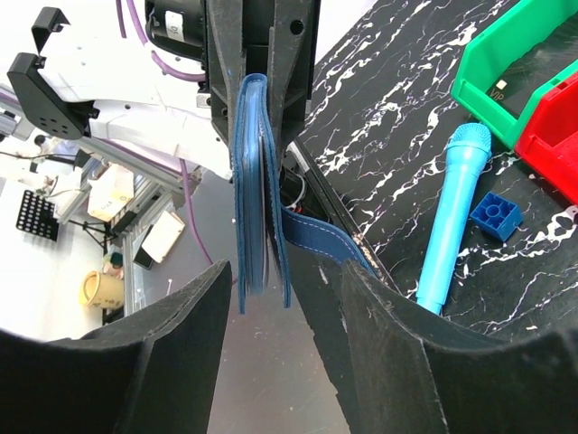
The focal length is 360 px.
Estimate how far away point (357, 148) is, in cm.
57.0
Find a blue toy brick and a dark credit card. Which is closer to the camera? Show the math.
Blue toy brick: at (497, 216), depth ≈ 35.9 cm
Dark credit card: at (553, 54), depth ≈ 41.2 cm
Comparison: 35.9 < 41.2
Answer: blue toy brick
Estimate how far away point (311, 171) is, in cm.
61.7
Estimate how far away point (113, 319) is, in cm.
261.6
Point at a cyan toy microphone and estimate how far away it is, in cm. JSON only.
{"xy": [468, 153], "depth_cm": 40.0}
